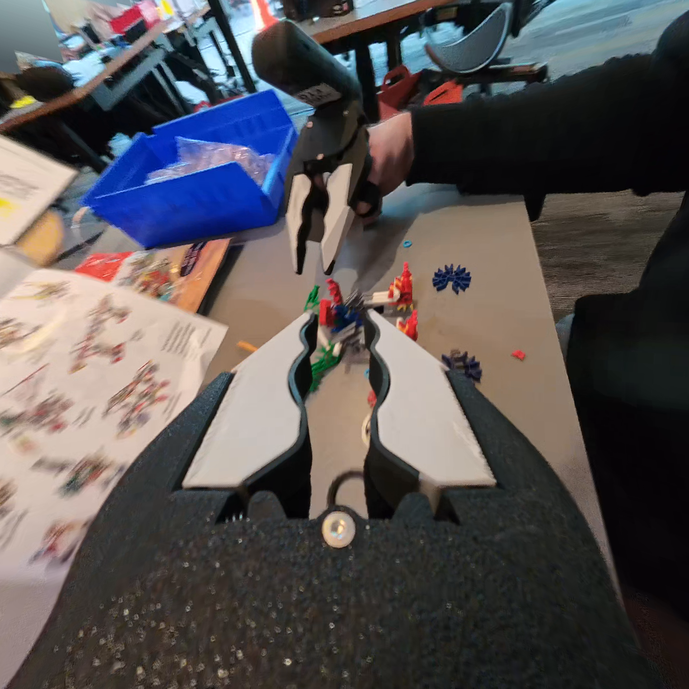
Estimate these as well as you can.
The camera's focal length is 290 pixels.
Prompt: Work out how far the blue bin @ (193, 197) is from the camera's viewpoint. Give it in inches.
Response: That's 16.2 in.

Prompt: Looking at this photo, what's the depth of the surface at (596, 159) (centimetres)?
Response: Estimated at 29.5 cm.

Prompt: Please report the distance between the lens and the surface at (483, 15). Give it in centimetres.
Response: Approximately 132.3 cm.

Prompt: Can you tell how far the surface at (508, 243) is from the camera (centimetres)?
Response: Depth: 31.3 cm.

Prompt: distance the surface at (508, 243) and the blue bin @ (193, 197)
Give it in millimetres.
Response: approx 416 mm

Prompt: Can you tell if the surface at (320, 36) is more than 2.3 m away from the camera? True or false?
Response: false

